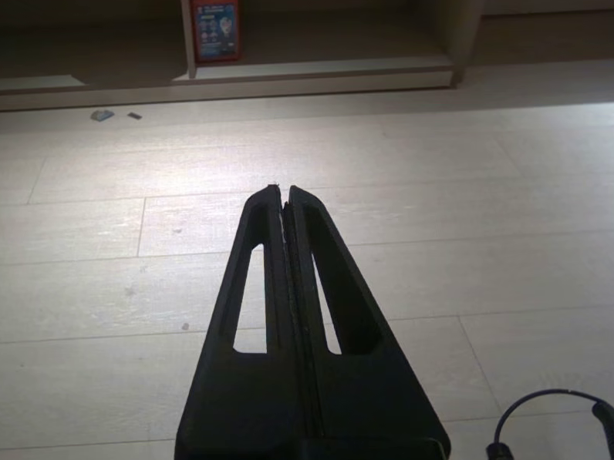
**Is the surface at 314,21 set back farther from the camera than the surface at 63,68? Reply YES or NO.**
YES

**Which of the surface at 169,70 and the surface at 227,186 is at the greater distance from the camera?**
The surface at 169,70

**For this image, determine the depth of the surface at 602,51. Report lengths in feet.**
6.0ft

